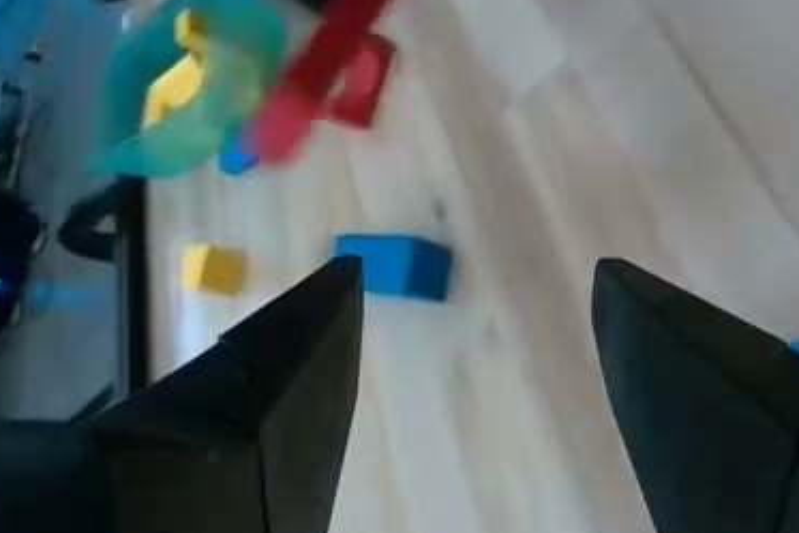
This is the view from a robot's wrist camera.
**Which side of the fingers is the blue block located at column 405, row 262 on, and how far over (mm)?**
18 mm to the left

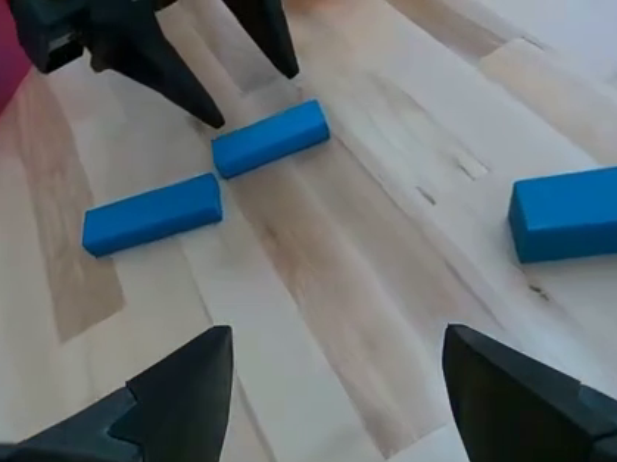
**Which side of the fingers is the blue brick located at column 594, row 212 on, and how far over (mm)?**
120 mm to the right

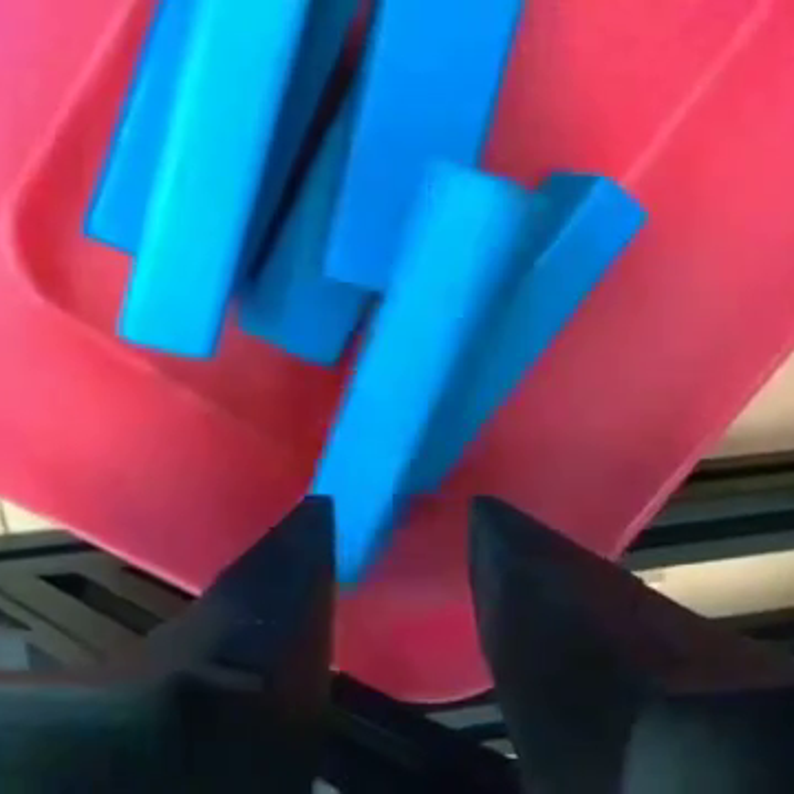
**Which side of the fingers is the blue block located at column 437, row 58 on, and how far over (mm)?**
7 mm to the right

